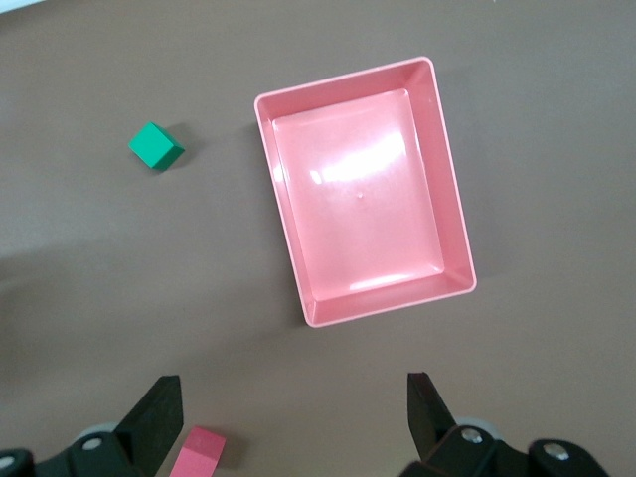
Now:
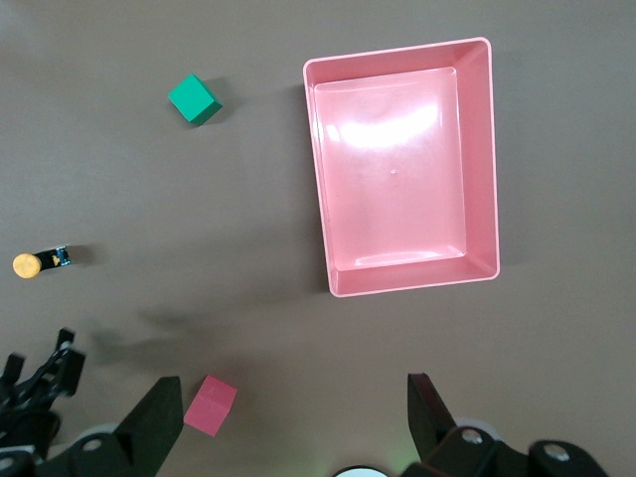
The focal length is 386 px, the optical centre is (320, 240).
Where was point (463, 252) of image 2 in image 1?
[441, 268]
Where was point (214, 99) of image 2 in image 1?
[174, 144]
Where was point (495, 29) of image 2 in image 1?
[440, 48]
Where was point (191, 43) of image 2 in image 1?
[149, 93]
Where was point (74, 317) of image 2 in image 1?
[49, 379]
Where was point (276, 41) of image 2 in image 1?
[231, 83]
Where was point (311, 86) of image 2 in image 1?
[267, 122]
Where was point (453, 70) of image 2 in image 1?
[405, 91]
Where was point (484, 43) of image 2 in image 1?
[426, 62]
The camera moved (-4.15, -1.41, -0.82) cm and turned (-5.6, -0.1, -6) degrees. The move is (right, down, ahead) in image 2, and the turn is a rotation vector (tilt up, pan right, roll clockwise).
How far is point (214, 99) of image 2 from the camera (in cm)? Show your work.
Match in image 1: (174, 144)
Lens distortion: small
Without the rotation = (174, 144) rotated by (5.6, 0.1, 6) degrees = (183, 88)
Disparity in x = 183 − 214 = -31 px
Pixels from centre = 183 − 320 = -137 px
Depth = (focal length × move right − pixels from centre × move ahead) ÷ disparity = (386 × (-4.15) − (-137) × (-0.82)) ÷ (-31) = (-1601.9 − 112.34) ÷ (-31) = -1714.24 ÷ (-31) = 55.3 cm
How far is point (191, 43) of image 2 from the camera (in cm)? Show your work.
Match in image 1: (149, 93)
Lens distortion: small
Without the rotation = (149, 93) rotated by (5.6, 0.1, 6) degrees = (161, 30)
Disparity in x = 161 − 191 = -30 px
Pixels from centre = 161 − 320 = -159 px
Depth = (focal length × move right − pixels from centre × move ahead) ÷ disparity = (386 × (-4.15) − (-159) × (-0.82)) ÷ (-30) = (-1601.9 − 130.38) ÷ (-30) = -1732.28 ÷ (-30) = 57.7 cm
